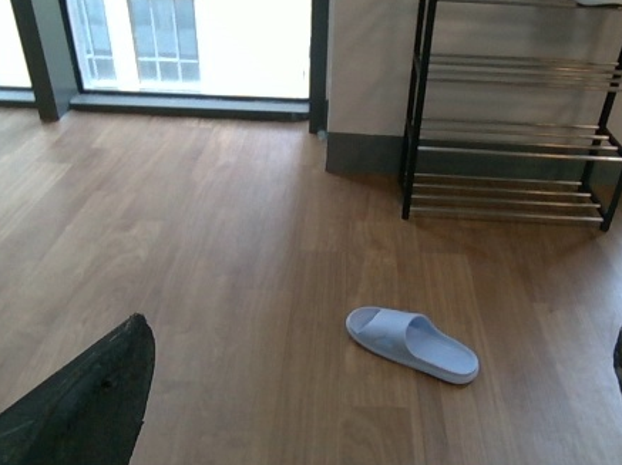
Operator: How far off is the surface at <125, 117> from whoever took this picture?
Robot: around 1.62 meters
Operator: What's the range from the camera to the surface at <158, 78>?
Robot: around 1.83 meters
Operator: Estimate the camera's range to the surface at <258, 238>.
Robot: around 1.13 meters
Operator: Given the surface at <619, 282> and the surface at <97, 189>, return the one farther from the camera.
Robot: the surface at <97, 189>
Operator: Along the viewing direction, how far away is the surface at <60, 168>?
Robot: around 1.38 meters
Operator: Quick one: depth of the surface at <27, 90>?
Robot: around 1.79 meters
